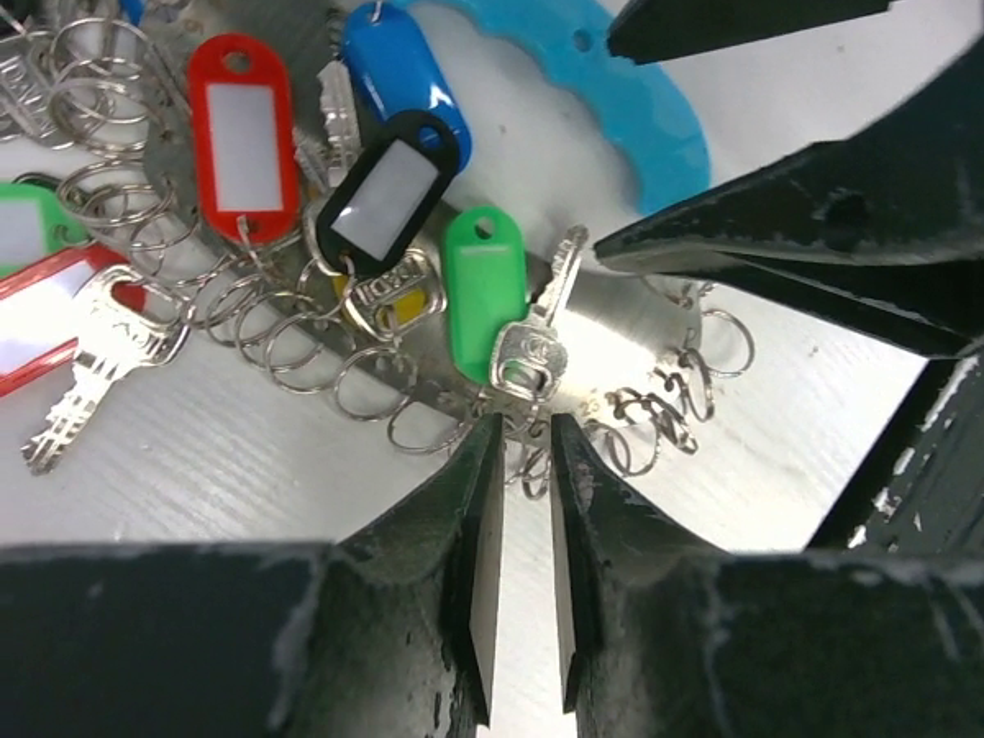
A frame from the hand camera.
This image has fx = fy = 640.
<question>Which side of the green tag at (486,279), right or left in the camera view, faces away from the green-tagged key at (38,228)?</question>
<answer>right</answer>
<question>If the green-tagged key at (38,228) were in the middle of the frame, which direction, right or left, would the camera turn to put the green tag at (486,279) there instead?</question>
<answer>right</answer>
